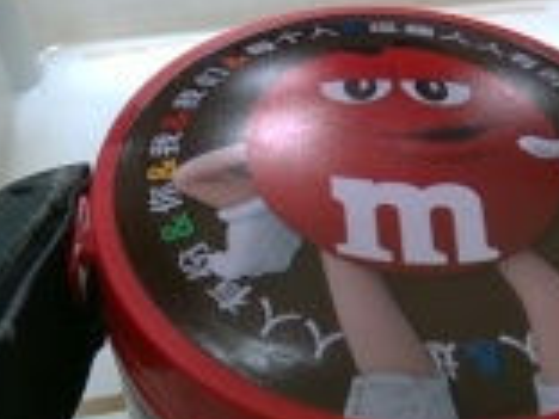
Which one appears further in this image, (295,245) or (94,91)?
(94,91)

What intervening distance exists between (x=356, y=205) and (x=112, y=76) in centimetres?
17.6

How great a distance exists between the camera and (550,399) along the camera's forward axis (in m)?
0.062

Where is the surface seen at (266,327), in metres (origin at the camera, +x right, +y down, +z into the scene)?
(-0.001, 0.010, 0.066)

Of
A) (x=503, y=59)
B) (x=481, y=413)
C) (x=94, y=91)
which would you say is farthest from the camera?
(x=94, y=91)

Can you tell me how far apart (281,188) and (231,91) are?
0.64 inches

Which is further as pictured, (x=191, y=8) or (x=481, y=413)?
(x=191, y=8)

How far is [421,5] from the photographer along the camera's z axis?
0.254m

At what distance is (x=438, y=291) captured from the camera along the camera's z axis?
2.69 inches

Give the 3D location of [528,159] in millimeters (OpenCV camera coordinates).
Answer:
(26, -5, 80)

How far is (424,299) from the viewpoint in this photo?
0.222 ft

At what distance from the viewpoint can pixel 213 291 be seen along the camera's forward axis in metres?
0.069

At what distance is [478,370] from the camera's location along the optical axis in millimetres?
63

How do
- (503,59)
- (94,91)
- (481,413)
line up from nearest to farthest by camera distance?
(481,413), (503,59), (94,91)

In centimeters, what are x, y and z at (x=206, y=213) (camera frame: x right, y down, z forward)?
(-0.7, 0.0, 7.5)

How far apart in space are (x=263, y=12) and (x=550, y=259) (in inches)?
7.53

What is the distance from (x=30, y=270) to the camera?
0.257ft

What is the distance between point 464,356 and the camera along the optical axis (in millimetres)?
64

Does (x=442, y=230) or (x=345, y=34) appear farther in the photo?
(x=345, y=34)

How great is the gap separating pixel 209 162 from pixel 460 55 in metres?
0.035

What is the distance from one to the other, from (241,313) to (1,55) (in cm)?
17.2

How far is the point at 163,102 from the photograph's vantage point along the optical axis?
86 millimetres
